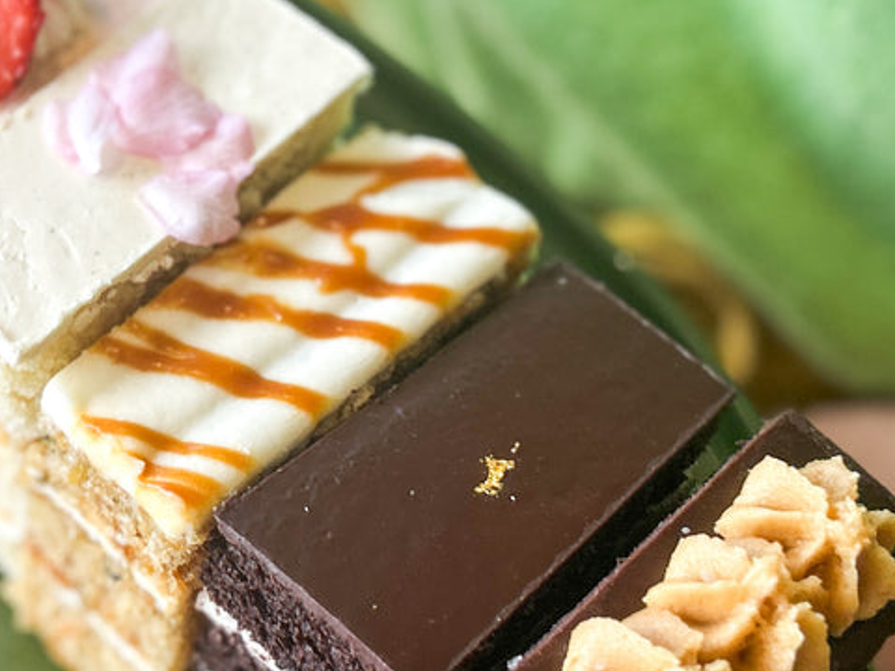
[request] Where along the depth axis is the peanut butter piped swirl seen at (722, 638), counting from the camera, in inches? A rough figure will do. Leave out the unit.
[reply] 12
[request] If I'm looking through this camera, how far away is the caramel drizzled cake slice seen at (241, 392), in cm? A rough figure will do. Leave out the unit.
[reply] 32
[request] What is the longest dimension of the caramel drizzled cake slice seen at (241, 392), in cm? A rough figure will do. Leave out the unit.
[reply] 10
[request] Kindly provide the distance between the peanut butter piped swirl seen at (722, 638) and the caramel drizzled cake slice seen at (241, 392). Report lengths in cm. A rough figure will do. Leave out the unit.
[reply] 8
